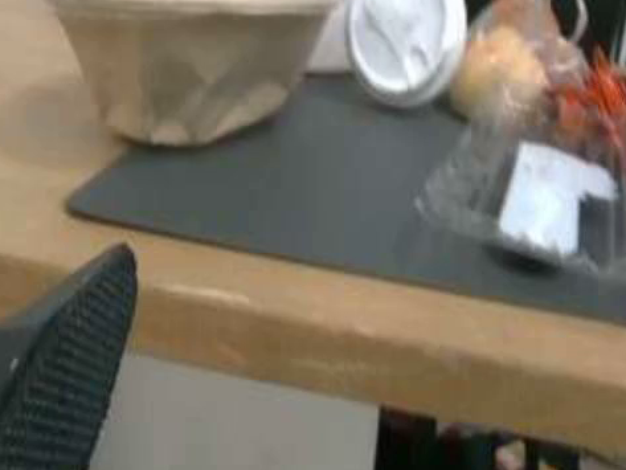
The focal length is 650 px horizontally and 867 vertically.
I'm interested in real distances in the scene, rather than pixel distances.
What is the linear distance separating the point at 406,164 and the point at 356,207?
68 millimetres

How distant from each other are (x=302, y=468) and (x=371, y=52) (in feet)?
2.21

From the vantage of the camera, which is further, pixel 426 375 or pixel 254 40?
pixel 254 40

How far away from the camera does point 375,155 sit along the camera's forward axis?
36.7 centimetres

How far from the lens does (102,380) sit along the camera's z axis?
0.10m

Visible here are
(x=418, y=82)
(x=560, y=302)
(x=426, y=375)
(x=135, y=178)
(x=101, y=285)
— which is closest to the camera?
(x=101, y=285)

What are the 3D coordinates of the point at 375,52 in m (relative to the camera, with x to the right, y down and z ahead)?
(0.044, -0.094, 0.442)

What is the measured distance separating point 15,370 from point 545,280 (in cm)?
22.6

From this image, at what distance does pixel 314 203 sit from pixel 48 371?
22.1cm

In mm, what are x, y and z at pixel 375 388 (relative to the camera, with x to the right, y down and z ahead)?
(22, 41, 228)

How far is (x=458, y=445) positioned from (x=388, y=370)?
1.12 metres

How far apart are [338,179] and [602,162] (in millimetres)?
160

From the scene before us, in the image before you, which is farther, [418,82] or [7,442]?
[418,82]

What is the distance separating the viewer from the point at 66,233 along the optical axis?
0.840 ft

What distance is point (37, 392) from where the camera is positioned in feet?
0.28

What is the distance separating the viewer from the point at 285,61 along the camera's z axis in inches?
13.81

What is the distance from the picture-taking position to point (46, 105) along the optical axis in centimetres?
38.3

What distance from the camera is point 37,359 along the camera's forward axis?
0.09 metres

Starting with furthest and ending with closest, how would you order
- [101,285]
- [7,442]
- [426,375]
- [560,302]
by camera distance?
[560,302], [426,375], [101,285], [7,442]

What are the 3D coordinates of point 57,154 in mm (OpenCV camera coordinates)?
(-125, -30, 322)

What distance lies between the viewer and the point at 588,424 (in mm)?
219

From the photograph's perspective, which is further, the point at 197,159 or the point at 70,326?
the point at 197,159

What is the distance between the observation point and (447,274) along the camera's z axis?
25.8 centimetres
